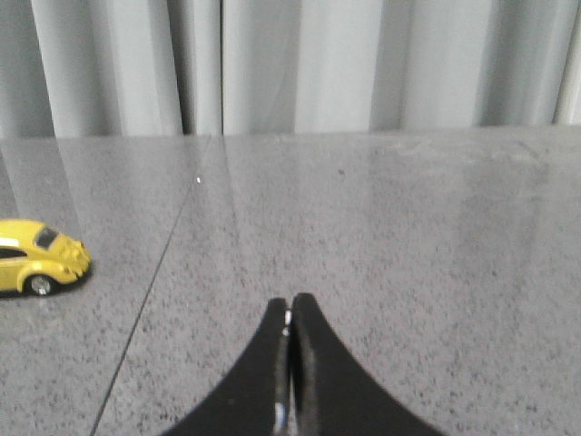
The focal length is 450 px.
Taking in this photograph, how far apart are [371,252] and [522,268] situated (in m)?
0.105

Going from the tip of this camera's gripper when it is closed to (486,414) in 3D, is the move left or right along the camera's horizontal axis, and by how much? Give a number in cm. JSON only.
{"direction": "right", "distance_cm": 8.7}

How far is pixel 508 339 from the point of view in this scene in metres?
0.251

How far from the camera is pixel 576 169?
0.523 meters

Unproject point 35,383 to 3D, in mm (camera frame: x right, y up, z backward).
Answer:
(-125, -88, -224)

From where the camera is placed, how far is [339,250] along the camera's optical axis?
1.138 feet

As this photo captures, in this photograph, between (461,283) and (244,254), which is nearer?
(461,283)

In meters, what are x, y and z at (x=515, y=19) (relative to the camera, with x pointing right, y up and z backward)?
(0.337, 0.279, -0.669)

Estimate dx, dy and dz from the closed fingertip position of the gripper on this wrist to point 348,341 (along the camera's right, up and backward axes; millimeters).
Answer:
(31, -43, -133)

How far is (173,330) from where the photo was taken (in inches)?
10.30

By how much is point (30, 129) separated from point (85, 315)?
0.545m

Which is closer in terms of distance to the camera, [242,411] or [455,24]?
[242,411]

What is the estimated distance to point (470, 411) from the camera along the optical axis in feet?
0.676

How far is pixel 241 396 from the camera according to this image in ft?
0.233

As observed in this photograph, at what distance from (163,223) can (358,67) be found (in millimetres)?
411

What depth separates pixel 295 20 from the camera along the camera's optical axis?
0.651 m

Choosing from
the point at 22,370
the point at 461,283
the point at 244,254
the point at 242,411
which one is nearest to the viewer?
the point at 242,411

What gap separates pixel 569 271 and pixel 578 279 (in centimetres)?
1.1

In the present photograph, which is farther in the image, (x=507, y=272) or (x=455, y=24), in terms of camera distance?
(x=455, y=24)

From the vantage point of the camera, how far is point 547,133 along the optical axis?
0.681 m

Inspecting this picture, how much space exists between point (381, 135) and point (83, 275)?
0.486m

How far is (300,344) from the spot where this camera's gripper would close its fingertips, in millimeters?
29

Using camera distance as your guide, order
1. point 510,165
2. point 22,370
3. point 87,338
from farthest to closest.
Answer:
1. point 510,165
2. point 87,338
3. point 22,370

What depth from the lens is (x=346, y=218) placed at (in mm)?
402

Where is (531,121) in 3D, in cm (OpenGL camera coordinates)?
(38.8, 13.7, -71.9)

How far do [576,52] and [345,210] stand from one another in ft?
1.704

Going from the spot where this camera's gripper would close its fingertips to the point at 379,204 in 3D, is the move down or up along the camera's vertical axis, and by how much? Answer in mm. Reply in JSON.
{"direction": "up", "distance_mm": 35}
